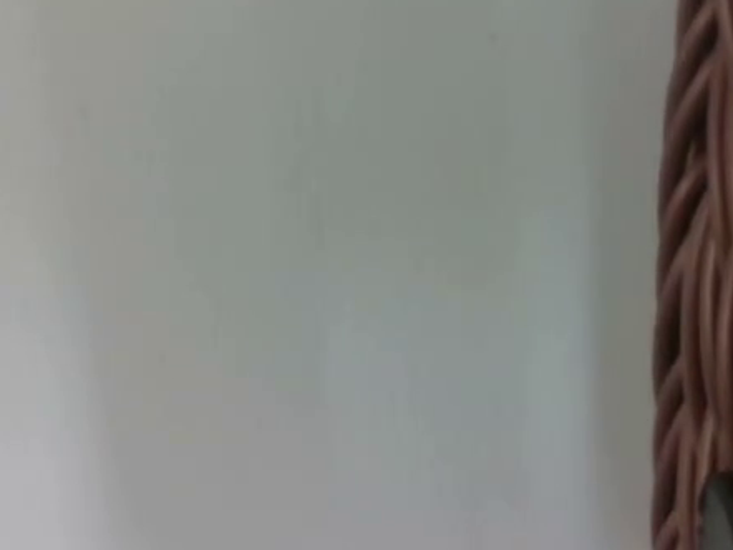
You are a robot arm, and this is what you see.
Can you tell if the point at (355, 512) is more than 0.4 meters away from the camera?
No.
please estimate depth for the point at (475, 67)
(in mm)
239 millimeters.
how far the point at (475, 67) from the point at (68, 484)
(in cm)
13.0 centimeters.
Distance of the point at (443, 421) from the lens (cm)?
24.9 centimeters.
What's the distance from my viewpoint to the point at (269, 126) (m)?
0.225 meters.
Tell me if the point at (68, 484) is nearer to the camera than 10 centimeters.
No.
